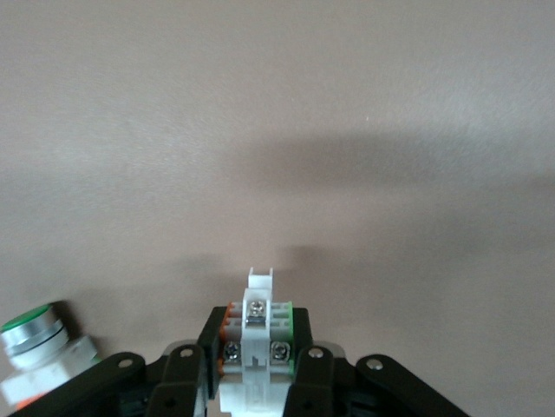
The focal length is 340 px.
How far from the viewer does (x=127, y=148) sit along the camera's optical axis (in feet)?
0.632

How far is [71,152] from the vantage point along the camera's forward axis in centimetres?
19.2

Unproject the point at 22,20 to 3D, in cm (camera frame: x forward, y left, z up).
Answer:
(18.0, 13.8, 10.3)

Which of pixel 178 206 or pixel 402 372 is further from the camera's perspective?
pixel 178 206

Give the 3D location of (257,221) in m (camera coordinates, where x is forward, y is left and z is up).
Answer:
(0.201, 0.014, -0.005)

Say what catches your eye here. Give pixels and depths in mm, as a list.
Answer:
- red button (258, 326): 131 mm

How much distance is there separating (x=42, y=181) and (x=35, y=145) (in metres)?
0.021

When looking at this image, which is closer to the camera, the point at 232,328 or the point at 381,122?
the point at 232,328

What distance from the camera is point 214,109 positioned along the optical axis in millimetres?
190

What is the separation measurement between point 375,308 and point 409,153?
98 mm

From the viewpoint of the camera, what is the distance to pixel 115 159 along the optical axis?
0.194 m

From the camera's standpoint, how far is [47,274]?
0.205 m

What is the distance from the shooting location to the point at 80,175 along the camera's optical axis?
195 millimetres

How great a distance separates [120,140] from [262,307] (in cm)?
12.9

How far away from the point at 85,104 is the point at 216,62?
3.06 inches

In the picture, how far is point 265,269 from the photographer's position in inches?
8.14

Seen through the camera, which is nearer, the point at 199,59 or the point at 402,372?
the point at 402,372

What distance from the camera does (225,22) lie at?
0.598 ft
